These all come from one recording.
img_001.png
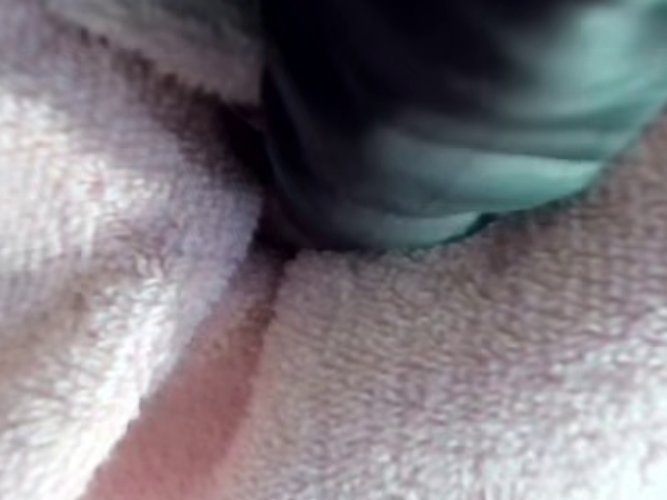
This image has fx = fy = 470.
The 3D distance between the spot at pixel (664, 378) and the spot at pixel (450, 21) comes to 5.7 centimetres.
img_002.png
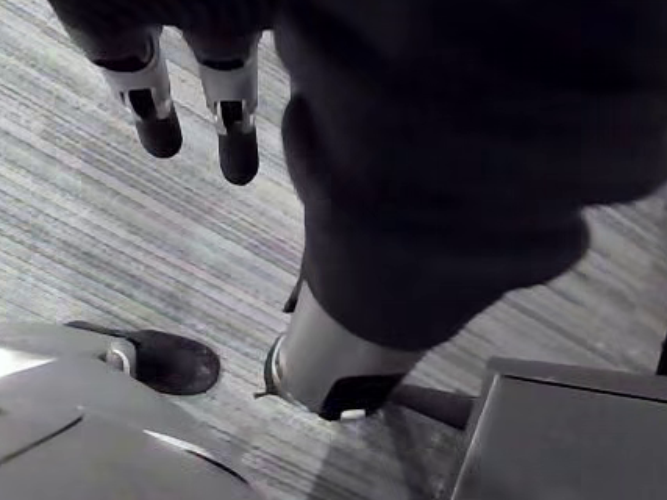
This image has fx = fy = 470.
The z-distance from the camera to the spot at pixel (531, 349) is 66.4 centimetres.
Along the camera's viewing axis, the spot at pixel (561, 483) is 33.0 centimetres out.
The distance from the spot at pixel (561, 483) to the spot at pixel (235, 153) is 30.2 centimetres.
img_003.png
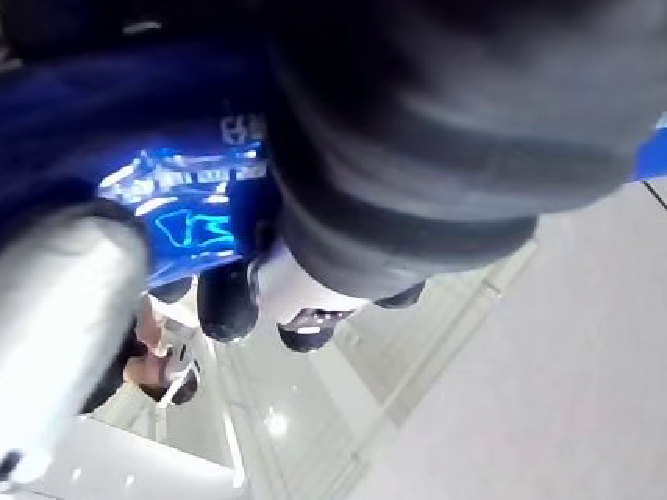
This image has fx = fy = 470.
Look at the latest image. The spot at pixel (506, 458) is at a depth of 97.8 centimetres.
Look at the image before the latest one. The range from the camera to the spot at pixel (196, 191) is 56.2 centimetres.
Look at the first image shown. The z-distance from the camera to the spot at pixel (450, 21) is 5.3 centimetres.
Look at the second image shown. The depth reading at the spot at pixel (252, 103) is 17.9 centimetres.
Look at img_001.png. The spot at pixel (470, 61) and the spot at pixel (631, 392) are 5.1 centimetres apart.
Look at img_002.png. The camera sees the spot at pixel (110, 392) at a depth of 19.9 centimetres.
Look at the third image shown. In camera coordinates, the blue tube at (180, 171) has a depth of 8.9 centimetres.
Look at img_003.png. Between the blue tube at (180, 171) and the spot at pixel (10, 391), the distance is 4.6 centimetres.
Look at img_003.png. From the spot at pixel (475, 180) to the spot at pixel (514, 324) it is 88.1 centimetres.
